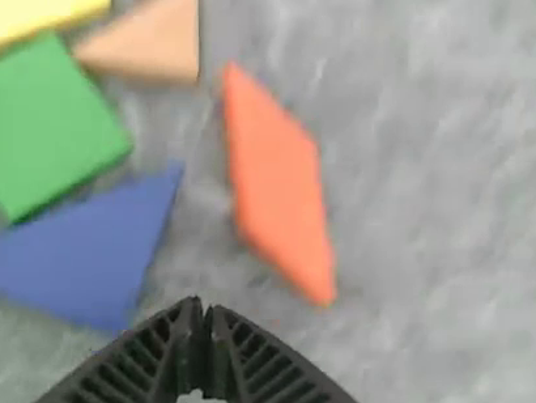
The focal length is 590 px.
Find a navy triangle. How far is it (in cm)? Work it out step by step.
Location: (69, 254)
Endpoints: (53, 211), (103, 329)
Apparent span = sqrt((103 - 53)^2 + (329 - 211)^2) = 128 px
Physical span: about 3.1 cm
Distance from the camera = focal length * physical span / apparent span = 590 * 3.1 / 128 = 14.3 cm
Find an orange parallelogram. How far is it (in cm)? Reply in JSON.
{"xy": [277, 179], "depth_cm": 17.3}
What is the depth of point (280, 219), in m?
0.171
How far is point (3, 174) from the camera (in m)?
0.141
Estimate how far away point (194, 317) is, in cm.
11.9
